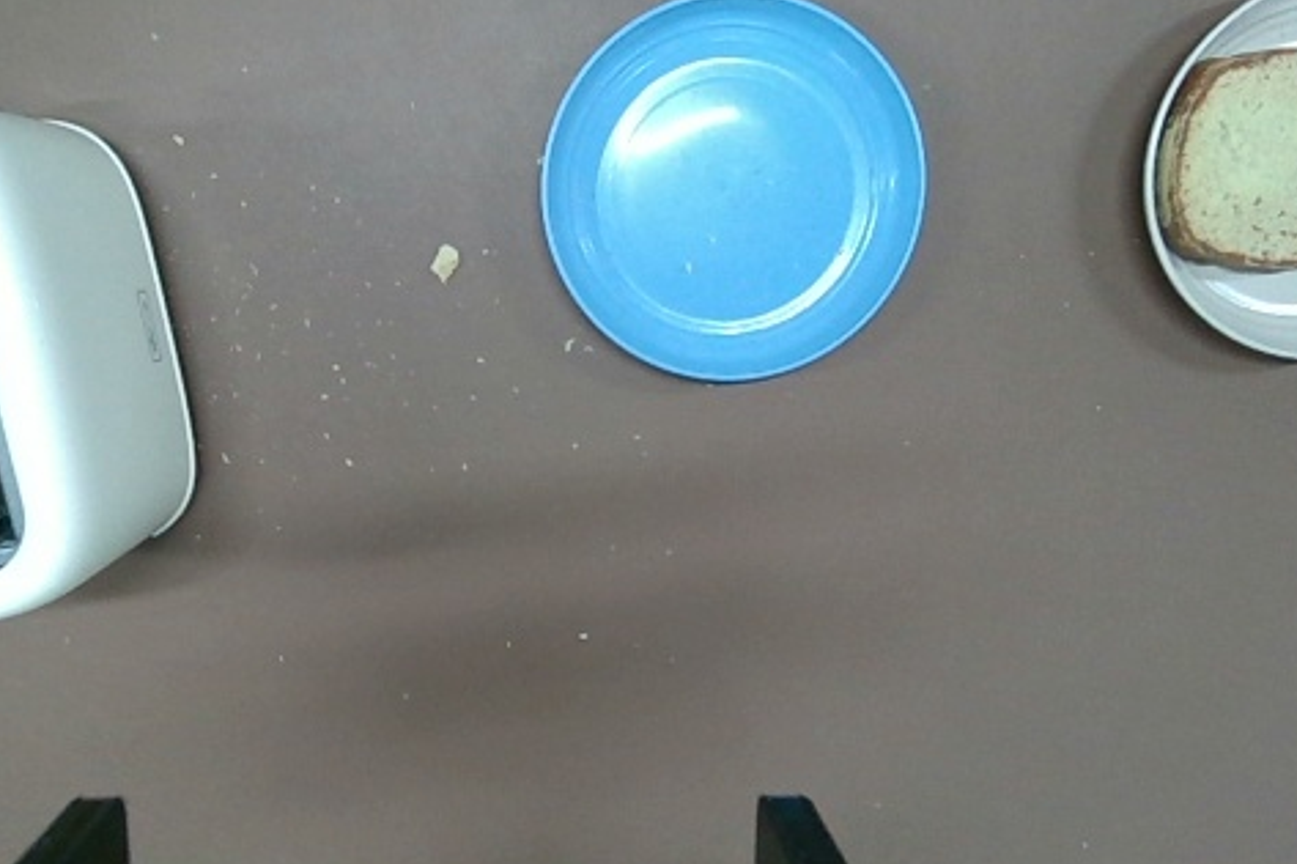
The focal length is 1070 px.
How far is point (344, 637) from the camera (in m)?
0.620
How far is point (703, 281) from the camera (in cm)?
57.5
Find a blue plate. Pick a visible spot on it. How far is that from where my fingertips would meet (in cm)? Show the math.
Where the fingertips would meet: pixel (446, 819), depth ≈ 16.4 cm
Blue plate: pixel (733, 171), depth ≈ 56.4 cm
Ahead = object depth - fingertip depth = 56.4 - 16.4 = 40.0 cm
Right of the fingertips ≈ 12.7 cm
Down from the fingertips ≈ -19.3 cm
Total distance = √(ahead² + right² + down²) = √(40.0² + 12.7² + (-19.3)²) = 46.2 cm
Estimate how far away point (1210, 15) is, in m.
0.556
